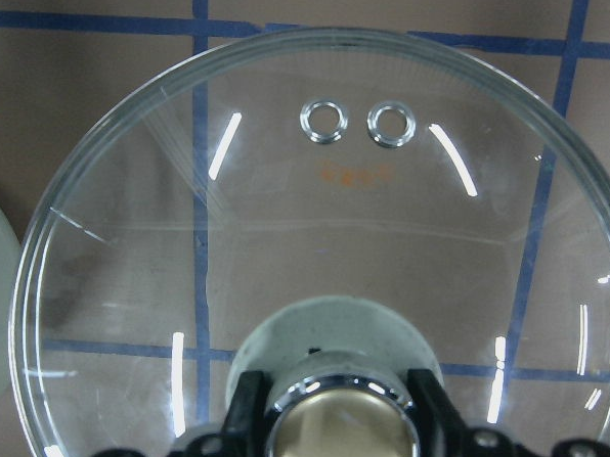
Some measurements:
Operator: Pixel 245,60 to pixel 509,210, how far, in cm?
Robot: about 21.4 centimeters
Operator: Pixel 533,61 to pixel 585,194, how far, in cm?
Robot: about 15.5 centimeters
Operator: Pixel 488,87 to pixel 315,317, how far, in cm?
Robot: about 10.6 centimeters
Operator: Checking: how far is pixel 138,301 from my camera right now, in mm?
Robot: about 342 millimeters
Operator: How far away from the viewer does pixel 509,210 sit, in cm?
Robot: about 31.2 centimeters
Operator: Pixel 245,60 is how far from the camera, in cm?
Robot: about 17.3 centimeters
